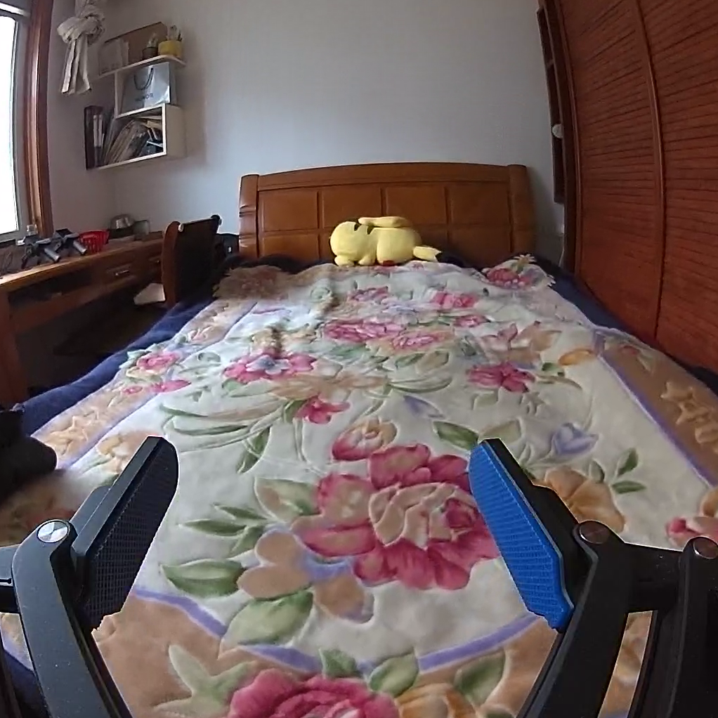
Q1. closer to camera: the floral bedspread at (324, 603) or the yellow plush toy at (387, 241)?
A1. The floral bedspread is the nearer one.

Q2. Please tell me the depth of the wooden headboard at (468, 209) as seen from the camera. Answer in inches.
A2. Its depth is about 71.3 inches.

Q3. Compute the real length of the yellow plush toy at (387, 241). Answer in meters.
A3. About 0.360 meters.

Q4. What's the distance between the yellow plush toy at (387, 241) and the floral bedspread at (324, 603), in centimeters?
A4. Close to 147.6 centimeters.

